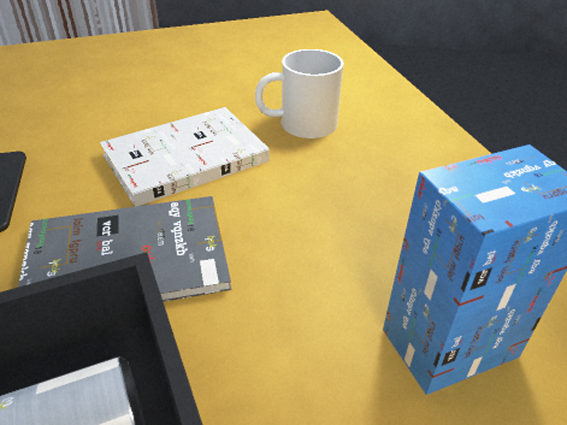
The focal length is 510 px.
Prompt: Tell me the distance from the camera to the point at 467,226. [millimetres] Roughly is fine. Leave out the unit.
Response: 301

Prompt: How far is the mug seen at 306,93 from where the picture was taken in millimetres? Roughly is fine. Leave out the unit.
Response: 635

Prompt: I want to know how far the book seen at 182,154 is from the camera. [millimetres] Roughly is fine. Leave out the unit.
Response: 611

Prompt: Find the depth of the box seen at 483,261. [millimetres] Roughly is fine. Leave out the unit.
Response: 306

